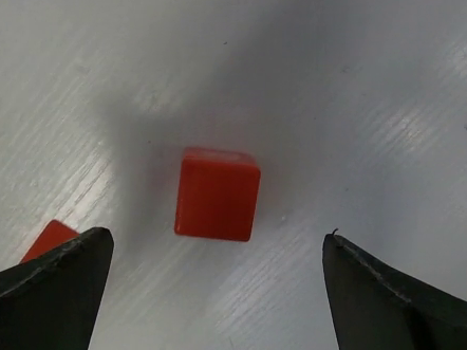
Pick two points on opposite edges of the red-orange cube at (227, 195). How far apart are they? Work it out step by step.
Physical span ≈ 2.9 cm
Edges: (177, 189), (257, 199)
Apparent span = √((257 − 177)² + (199 − 189)²) = 81 px
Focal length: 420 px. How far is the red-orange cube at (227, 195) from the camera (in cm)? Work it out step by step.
Distance = focal length × physical span / apparent span = 420 × 2.9 / 81 = 15.0 cm
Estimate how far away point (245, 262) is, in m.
0.192
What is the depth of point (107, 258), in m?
0.151
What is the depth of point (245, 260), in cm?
19.1
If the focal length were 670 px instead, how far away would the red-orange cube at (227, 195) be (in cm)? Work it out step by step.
Distance = focal length × physical span / apparent span = 670 × 2.9 / 81 = 24.0 cm
